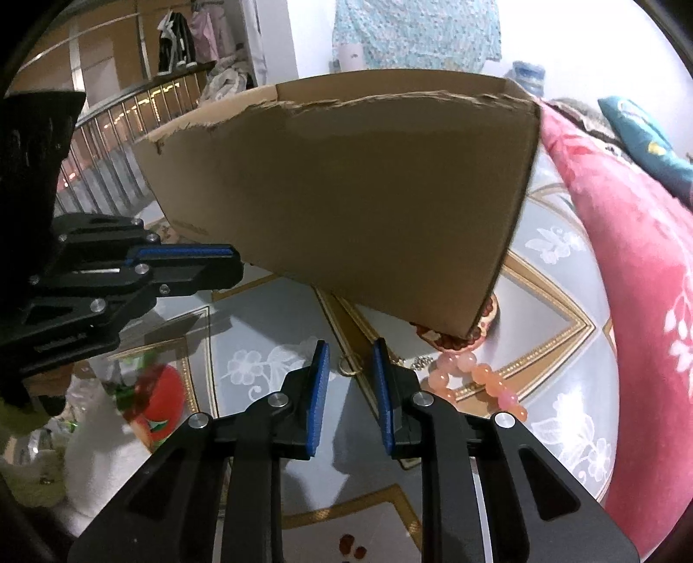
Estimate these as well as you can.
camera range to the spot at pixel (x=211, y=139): 4.1 in
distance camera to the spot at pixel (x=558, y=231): 6.4 in
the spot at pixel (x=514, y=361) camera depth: 4.4 in
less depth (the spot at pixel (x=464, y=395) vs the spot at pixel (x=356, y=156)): the spot at pixel (x=356, y=156)
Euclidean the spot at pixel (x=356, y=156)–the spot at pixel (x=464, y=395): 4.3 in
